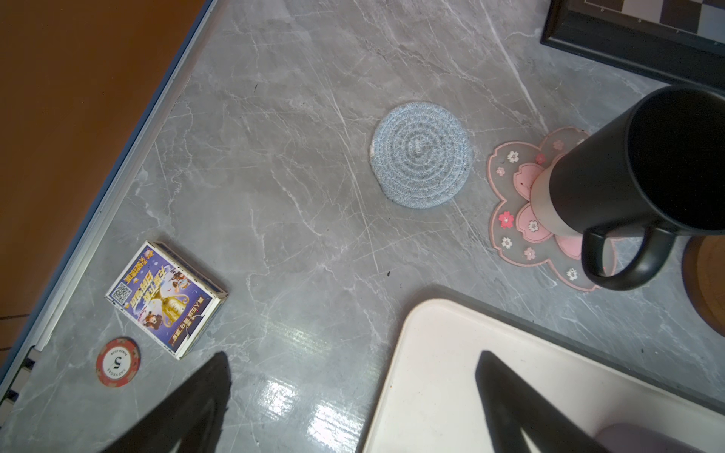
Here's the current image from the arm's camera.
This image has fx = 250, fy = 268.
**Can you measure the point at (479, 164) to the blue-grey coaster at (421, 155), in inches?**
2.4 in.

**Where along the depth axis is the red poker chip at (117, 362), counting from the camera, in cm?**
23.6 cm.

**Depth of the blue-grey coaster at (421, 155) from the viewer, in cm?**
26.1 cm.

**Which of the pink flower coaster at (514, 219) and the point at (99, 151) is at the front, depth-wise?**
The pink flower coaster at (514, 219).

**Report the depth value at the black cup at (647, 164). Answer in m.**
0.207 m.

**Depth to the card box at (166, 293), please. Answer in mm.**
230 mm.

